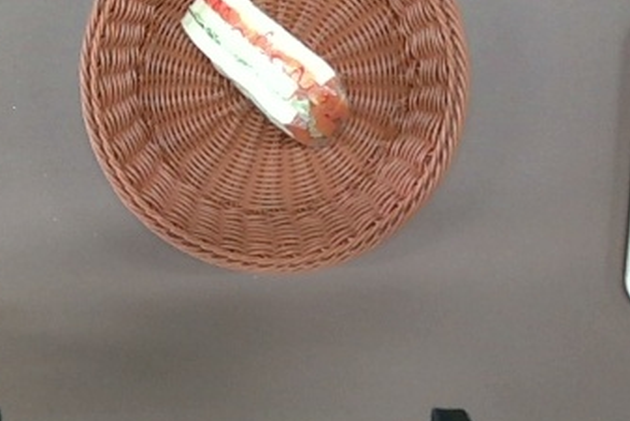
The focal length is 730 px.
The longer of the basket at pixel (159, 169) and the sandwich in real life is the basket.
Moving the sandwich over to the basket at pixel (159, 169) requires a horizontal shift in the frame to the left.
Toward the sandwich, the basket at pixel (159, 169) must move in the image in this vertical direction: up.
